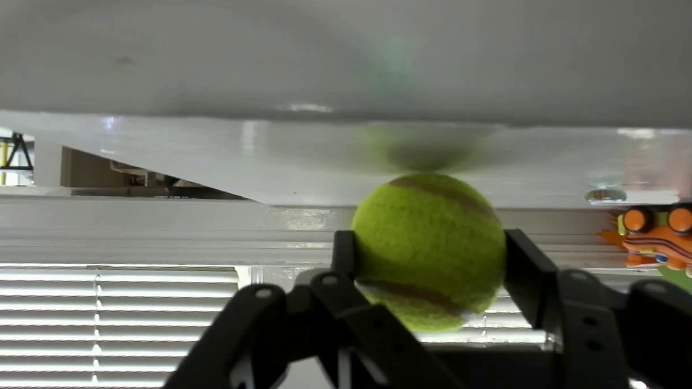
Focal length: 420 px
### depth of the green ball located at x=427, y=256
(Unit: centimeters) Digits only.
13.6

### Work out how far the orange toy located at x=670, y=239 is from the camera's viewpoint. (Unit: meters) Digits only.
0.391

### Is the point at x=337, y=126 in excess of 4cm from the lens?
Yes.

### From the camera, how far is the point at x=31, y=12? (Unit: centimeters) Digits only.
8.5

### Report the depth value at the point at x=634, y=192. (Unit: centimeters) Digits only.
23.9

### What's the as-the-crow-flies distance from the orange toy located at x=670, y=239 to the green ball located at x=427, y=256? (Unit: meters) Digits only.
0.380

